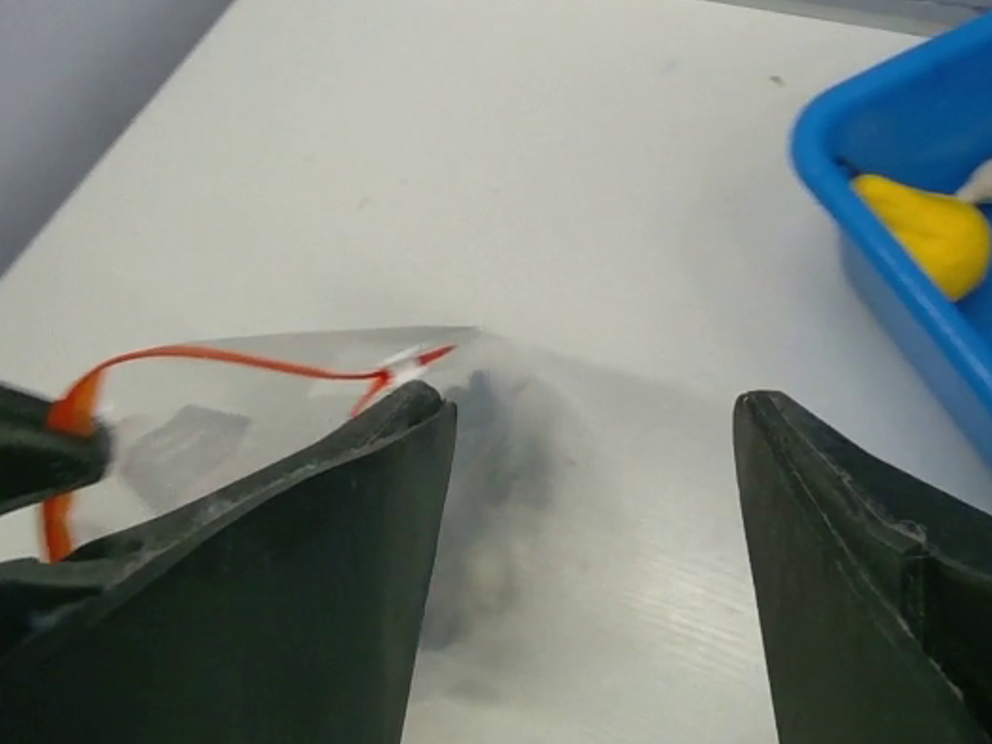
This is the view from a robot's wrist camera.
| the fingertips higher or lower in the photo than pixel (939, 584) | higher |
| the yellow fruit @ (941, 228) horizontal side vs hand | right |
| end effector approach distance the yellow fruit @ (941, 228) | 9in |
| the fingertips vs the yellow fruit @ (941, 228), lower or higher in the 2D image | lower |
